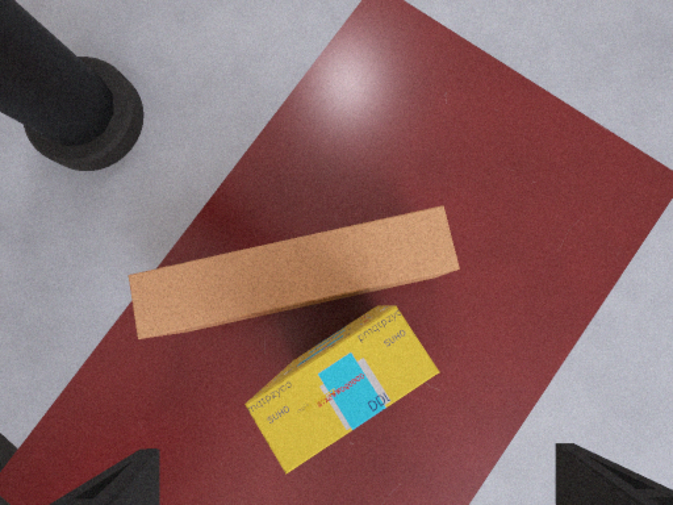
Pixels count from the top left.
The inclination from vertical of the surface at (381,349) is 90 degrees.
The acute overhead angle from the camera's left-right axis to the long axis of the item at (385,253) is 12 degrees.
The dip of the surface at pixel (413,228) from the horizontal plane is 0 degrees.
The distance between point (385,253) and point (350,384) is 0.10 meters.
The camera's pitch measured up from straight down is 7 degrees.
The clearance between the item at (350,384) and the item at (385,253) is 0.01 meters.
